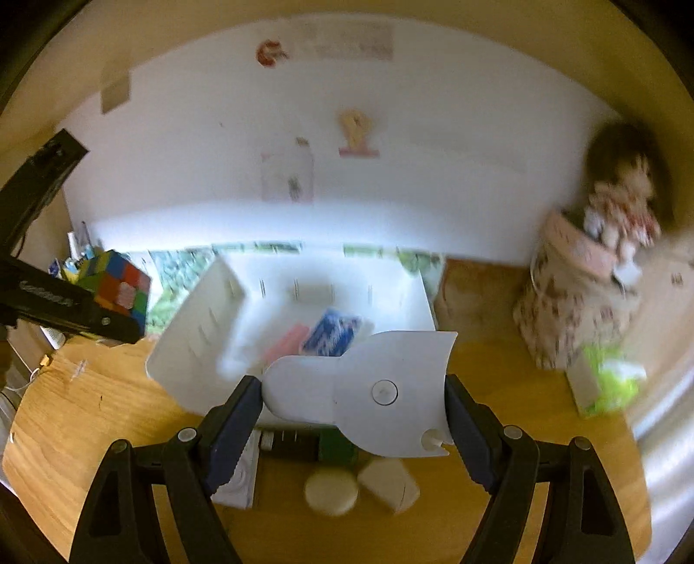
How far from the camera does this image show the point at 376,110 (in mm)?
258

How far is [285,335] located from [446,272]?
0.852ft

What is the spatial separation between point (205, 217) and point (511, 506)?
0.444 m

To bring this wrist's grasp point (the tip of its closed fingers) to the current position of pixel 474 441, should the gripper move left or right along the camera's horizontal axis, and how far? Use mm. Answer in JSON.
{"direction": "right", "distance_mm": 39}

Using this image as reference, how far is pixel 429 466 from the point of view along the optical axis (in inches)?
9.66

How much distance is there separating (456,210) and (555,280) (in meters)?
0.179

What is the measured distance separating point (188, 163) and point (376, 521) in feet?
1.634

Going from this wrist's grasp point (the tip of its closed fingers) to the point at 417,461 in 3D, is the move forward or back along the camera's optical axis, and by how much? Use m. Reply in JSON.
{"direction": "forward", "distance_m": 0.121}

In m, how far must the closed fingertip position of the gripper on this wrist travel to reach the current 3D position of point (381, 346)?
0.030

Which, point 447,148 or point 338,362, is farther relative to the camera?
point 447,148

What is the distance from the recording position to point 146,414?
0.838 ft

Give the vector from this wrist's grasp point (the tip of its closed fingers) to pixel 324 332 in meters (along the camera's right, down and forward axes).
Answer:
(-0.035, -0.001, 0.213)

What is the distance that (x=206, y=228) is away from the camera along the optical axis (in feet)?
1.189

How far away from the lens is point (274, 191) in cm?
33.0

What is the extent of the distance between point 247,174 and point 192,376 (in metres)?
0.282

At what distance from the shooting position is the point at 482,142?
270 mm

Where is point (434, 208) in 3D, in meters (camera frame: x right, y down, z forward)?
(0.115, -0.132, 0.338)

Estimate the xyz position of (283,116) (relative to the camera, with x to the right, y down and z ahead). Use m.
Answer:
(-0.083, -0.234, 0.263)

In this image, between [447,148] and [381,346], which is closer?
[381,346]

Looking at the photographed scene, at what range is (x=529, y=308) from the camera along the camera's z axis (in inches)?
14.77

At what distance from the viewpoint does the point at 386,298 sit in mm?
429

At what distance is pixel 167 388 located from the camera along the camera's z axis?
24.0 centimetres

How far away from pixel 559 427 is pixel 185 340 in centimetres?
52.6

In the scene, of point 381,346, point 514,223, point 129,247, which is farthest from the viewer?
point 129,247

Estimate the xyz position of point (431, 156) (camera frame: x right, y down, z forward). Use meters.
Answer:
(0.102, -0.189, 0.292)

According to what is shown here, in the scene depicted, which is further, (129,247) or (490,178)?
(129,247)

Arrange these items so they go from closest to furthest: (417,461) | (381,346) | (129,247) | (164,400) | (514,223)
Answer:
(381,346), (417,461), (164,400), (514,223), (129,247)
